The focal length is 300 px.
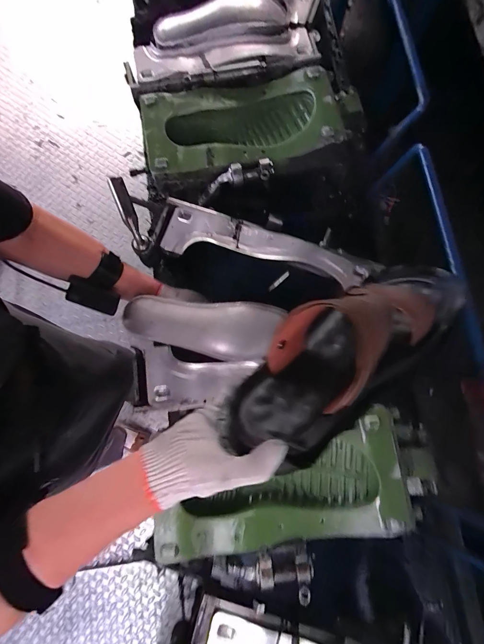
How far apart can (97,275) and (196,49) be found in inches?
18.59

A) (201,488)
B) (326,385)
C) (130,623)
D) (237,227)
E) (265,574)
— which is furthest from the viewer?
(130,623)

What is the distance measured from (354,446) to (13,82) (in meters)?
2.082

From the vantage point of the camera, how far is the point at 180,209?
51.5 cm

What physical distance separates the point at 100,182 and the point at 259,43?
1.020m

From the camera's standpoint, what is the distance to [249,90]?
55.8 cm

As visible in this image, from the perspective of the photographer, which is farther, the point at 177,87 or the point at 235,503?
the point at 177,87

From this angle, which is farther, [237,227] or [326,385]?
[237,227]

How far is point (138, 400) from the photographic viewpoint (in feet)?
1.503

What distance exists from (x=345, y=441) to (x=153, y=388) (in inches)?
11.73

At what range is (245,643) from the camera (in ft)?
1.297

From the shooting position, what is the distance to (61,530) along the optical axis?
0.798 feet

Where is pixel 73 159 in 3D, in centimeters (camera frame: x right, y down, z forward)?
(-76.8, -74.0, 136.6)

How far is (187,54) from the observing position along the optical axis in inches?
22.20

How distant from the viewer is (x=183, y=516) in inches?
16.36

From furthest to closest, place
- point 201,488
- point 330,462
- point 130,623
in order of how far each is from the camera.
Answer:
point 130,623
point 330,462
point 201,488

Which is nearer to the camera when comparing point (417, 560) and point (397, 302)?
point (397, 302)

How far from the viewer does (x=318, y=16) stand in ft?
2.249

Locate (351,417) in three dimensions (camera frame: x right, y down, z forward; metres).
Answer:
(0.103, 0.091, 0.285)

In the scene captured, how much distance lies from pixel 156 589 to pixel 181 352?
1099mm

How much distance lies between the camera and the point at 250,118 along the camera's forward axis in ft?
1.835

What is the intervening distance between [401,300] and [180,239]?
34.9cm

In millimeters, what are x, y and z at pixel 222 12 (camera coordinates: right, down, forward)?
(-37, -596, 577)
